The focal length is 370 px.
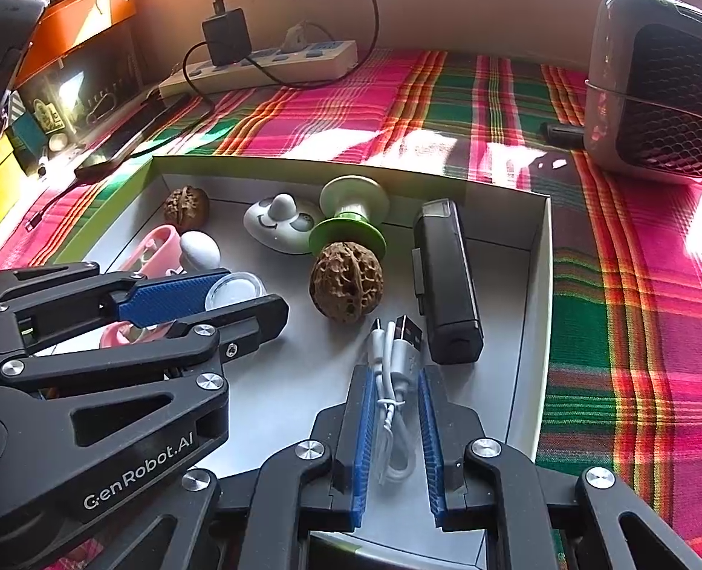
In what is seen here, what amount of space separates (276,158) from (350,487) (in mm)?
160

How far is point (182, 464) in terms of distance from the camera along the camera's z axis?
0.075 meters

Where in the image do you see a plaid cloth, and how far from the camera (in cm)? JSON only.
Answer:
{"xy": [667, 302], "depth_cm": 13.6}

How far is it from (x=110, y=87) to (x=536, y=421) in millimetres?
659

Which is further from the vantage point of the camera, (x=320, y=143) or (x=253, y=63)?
(x=253, y=63)

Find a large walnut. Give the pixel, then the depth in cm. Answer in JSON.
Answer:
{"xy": [345, 281], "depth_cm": 13.9}

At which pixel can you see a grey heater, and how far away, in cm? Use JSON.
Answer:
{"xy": [661, 84], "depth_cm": 13.5}

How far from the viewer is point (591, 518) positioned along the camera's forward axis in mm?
49

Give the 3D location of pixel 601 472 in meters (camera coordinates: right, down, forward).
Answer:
(0.052, 0.041, 0.059)

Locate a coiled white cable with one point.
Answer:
[395,399]

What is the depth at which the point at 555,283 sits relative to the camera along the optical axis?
0.506ft

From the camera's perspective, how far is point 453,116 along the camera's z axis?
26.5cm

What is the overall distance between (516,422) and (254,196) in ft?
0.576

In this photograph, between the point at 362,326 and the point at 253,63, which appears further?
the point at 253,63

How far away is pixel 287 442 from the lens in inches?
5.04

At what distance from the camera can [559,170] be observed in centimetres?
20.9

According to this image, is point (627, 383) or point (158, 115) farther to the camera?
point (158, 115)

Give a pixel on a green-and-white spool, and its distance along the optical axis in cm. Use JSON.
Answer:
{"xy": [350, 217], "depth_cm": 16.0}

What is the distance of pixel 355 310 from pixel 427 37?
40.3 cm

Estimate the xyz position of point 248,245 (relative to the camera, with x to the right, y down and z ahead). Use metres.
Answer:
(-0.056, -0.021, 0.195)

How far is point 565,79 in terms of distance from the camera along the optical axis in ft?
1.034

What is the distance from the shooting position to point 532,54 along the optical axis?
348 millimetres
